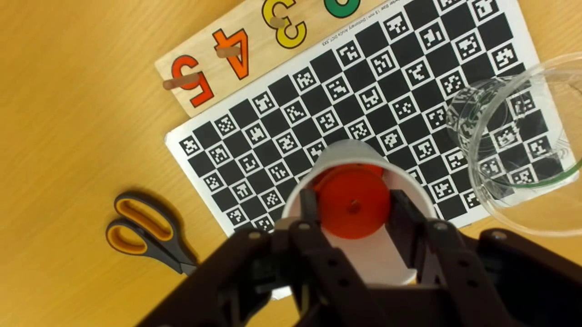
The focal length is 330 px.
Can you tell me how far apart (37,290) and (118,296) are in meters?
0.10

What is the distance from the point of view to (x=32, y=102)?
309mm

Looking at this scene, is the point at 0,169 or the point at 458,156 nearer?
the point at 458,156

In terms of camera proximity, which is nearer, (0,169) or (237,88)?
(237,88)

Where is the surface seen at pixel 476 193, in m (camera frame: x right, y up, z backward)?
(0.098, -0.015, -0.178)

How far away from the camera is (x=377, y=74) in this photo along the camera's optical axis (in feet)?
0.87

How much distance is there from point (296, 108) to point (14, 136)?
0.28m

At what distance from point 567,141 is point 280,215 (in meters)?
0.24

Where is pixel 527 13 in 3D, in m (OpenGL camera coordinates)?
(0.176, 0.114, -0.250)

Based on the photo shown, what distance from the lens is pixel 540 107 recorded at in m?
0.26

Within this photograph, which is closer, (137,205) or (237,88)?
(237,88)

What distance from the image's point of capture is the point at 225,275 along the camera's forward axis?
0.10 m

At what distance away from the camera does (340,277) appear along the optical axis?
0.09m

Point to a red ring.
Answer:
(352,222)

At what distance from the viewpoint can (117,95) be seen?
0.981 feet

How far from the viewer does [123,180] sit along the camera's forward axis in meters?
0.33

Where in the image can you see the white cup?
(375, 258)

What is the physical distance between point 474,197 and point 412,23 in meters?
0.15

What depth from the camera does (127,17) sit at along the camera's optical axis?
27.5 cm
